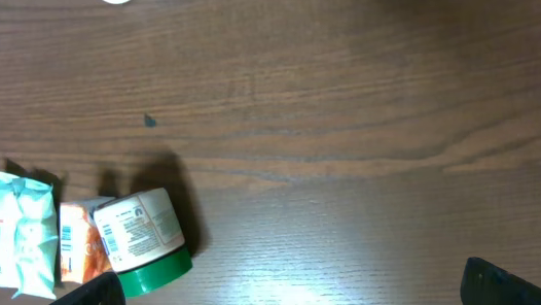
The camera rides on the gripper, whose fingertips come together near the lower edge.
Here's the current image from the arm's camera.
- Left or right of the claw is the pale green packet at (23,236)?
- left
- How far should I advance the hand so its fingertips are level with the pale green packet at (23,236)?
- 8.3 inches
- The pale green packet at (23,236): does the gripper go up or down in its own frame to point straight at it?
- down
